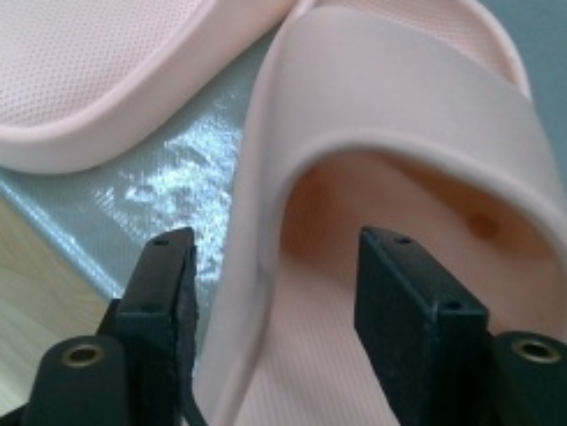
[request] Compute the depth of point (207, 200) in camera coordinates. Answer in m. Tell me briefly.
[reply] Looks like 0.184 m.
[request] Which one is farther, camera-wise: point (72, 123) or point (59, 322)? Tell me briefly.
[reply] point (59, 322)
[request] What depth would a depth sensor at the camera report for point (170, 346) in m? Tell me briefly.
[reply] Around 0.072 m.
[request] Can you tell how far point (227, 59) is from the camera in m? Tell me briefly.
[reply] Roughly 0.201 m from the viewpoint.
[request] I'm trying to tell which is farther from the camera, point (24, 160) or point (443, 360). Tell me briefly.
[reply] I'd go with point (24, 160).
